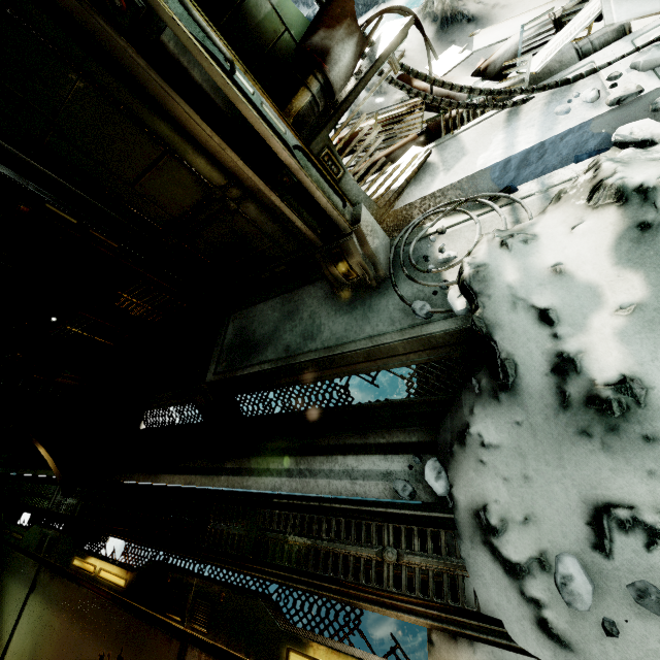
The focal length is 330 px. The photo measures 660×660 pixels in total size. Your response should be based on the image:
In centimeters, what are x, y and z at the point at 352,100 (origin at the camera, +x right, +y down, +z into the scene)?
(14, -148, 213)

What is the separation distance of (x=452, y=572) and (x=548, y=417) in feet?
3.25

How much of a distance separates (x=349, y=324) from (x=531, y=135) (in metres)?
1.75

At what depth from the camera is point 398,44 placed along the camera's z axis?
2.13 m

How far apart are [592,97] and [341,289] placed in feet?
6.31

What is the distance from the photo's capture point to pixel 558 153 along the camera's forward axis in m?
2.02

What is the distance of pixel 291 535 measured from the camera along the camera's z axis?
2.46m

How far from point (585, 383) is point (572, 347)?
0.54ft

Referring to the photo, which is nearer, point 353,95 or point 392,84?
point 353,95

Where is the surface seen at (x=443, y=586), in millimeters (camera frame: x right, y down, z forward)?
(613, 1378, 1774)

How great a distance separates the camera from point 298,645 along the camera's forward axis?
2062mm

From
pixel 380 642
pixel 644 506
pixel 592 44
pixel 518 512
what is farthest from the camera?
pixel 380 642

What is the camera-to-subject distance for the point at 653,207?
1371mm

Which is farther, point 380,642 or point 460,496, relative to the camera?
point 380,642

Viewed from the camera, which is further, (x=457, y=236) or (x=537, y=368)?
(x=457, y=236)

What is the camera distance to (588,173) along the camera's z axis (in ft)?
5.35

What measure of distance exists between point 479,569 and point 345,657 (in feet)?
3.10

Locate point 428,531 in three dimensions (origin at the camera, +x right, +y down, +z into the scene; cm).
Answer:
(58, 118, 193)

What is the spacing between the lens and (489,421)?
1.79 metres

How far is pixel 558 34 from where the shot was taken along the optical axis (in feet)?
7.86

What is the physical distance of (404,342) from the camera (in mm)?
2105

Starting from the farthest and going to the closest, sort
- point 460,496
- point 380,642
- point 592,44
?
point 380,642, point 592,44, point 460,496

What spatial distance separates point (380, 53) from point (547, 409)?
2.29 meters
